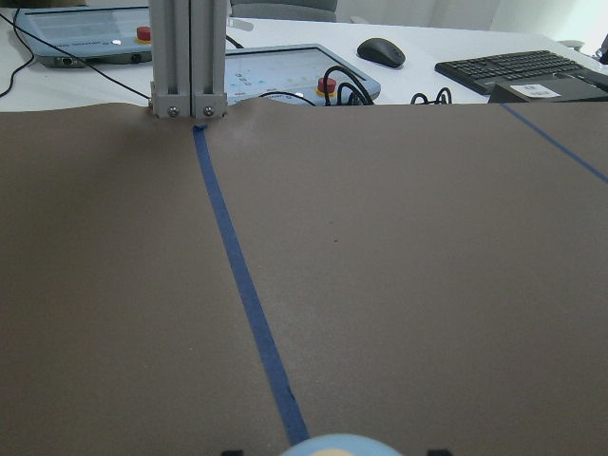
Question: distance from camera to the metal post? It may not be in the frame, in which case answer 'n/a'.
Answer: 384 millimetres.

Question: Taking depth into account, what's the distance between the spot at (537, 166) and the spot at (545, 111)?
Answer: 160 millimetres.

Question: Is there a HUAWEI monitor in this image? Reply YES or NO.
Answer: NO.

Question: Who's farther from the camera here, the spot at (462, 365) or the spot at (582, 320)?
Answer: The spot at (582, 320).

